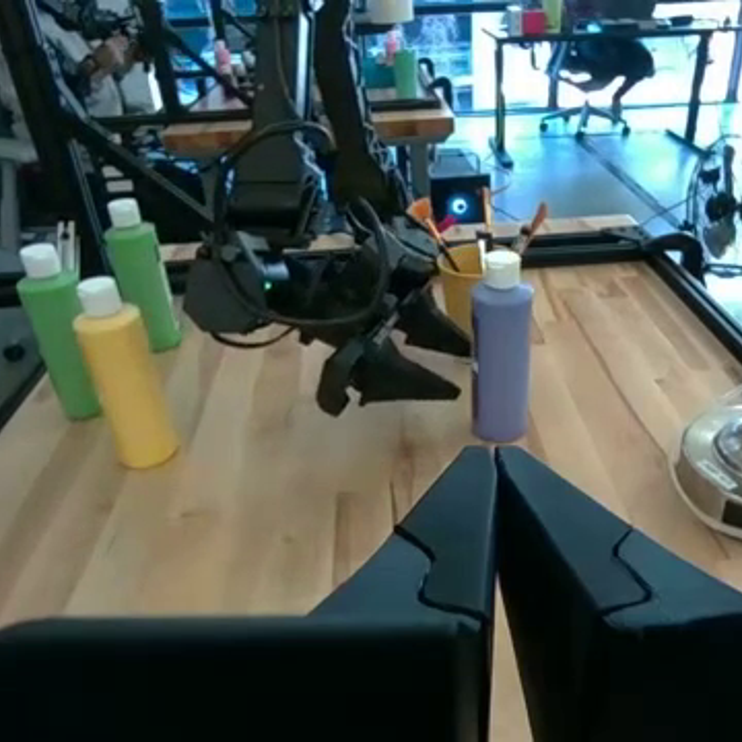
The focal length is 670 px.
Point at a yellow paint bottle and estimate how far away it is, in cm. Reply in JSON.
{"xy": [108, 326], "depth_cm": 49.8}
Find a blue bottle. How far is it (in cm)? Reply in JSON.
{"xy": [501, 295], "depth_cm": 48.7}
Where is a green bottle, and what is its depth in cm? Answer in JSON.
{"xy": [130, 235], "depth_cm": 66.9}
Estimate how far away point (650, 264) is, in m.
0.893
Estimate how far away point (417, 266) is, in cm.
59.5
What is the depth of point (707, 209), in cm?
256.4
